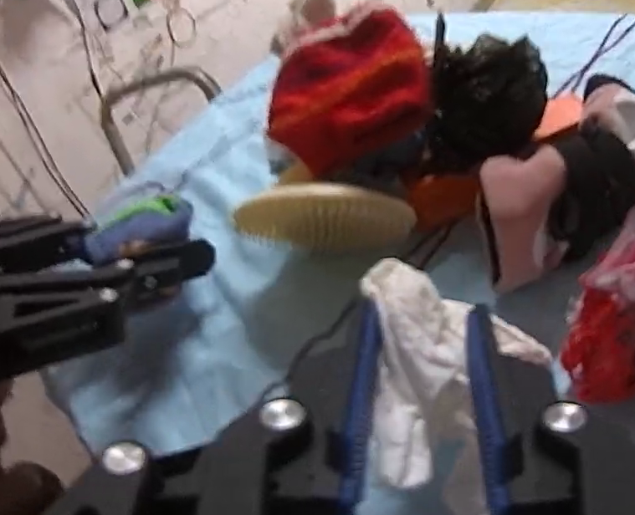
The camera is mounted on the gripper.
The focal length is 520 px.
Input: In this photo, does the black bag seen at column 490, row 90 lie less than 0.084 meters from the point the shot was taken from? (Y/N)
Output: N.
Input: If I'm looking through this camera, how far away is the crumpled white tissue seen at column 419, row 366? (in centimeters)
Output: Roughly 11.6 centimeters.
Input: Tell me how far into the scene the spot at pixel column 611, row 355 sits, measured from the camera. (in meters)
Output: Roughly 0.117 meters.
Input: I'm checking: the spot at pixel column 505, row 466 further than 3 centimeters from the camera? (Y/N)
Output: Y.
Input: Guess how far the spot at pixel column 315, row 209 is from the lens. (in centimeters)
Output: Roughly 18.7 centimeters.
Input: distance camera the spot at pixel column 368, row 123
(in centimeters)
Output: Roughly 17.6 centimeters.
